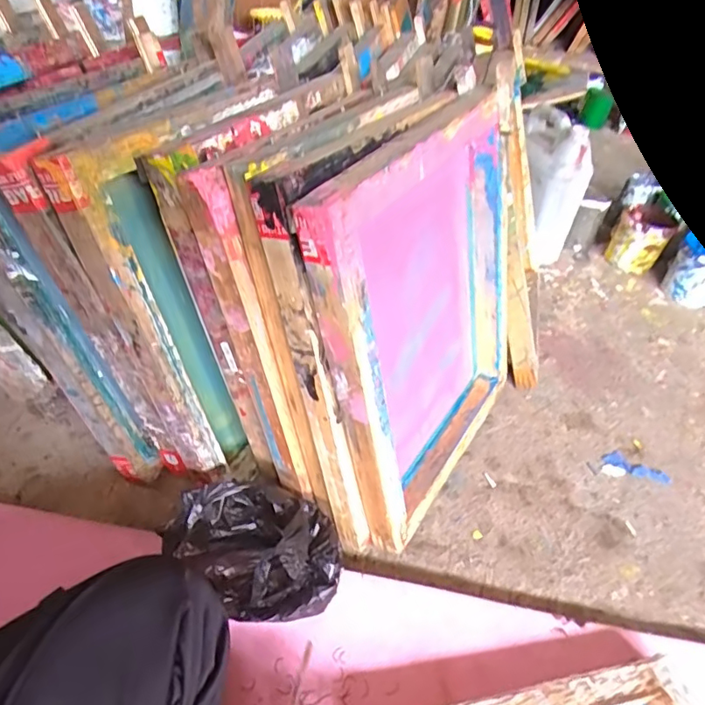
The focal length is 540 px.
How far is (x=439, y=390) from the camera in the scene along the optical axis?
30.69 inches

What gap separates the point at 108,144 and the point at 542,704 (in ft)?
2.238

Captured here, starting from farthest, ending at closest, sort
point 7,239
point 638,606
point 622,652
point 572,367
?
point 572,367 > point 638,606 > point 622,652 > point 7,239

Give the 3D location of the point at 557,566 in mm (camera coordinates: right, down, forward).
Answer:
(270, 281, 712)

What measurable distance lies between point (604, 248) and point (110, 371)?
1132mm

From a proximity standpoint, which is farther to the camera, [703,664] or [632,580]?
[632,580]

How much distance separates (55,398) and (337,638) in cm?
50.1

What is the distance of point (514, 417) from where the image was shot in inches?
35.40

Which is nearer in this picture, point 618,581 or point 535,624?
point 535,624

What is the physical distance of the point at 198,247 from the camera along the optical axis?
1.750 ft

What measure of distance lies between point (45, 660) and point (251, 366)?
1.014 ft

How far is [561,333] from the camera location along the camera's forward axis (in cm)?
106.8

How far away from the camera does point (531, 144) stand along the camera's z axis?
1.115 meters

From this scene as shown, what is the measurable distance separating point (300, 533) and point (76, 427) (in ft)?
1.352

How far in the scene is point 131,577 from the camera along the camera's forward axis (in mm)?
480

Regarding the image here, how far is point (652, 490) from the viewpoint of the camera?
81.6cm

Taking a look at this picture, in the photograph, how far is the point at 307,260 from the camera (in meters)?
0.463

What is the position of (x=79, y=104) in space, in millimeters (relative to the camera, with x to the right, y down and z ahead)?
(-279, -253, 554)

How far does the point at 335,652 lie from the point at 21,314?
502 millimetres

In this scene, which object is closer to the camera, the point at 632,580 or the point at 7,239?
the point at 7,239

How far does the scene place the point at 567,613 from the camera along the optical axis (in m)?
0.663

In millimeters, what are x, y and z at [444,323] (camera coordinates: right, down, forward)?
(126, -40, 740)

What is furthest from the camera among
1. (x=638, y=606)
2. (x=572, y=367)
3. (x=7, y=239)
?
(x=572, y=367)
